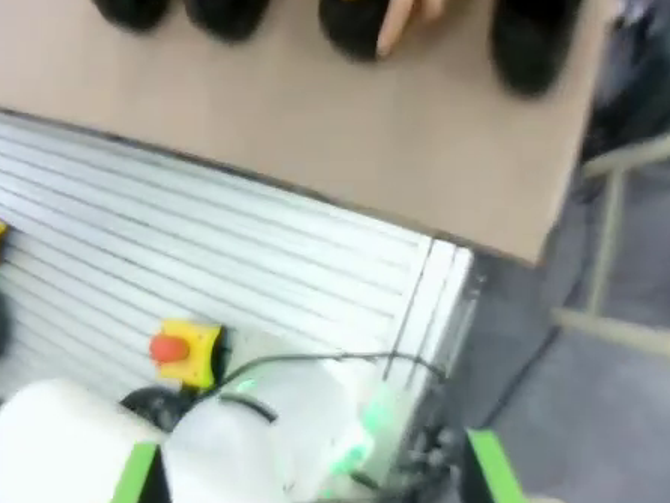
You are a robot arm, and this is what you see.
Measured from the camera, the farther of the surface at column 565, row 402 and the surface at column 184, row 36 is the surface at column 565, row 402.
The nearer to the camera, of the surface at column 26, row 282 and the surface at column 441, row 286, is the surface at column 441, row 286.
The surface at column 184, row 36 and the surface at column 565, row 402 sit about 120.7 centimetres from each other.
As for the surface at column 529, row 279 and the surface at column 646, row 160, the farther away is the surface at column 529, row 279.
